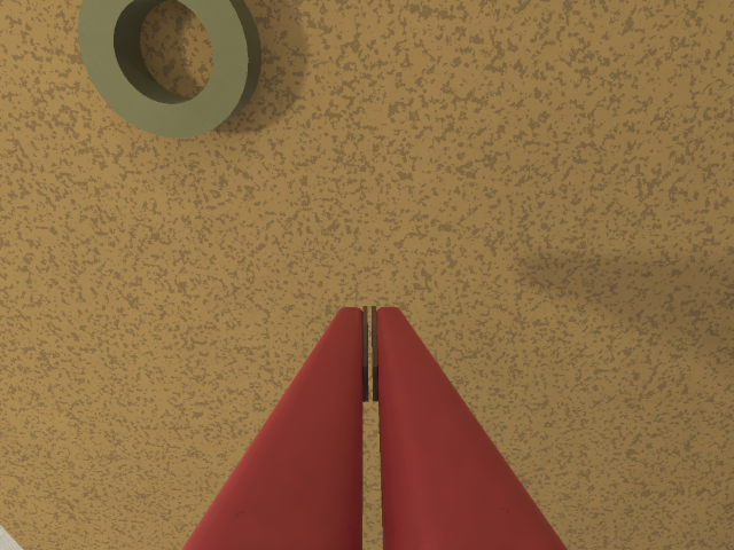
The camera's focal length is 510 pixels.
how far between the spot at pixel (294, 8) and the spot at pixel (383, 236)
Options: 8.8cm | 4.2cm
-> 8.8cm
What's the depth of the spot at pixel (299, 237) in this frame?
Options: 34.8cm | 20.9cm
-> 20.9cm
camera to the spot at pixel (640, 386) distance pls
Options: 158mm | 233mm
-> 233mm
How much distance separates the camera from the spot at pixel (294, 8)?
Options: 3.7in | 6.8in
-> 6.8in
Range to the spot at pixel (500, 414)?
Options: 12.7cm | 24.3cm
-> 24.3cm
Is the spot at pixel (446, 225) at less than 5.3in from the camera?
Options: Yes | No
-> No
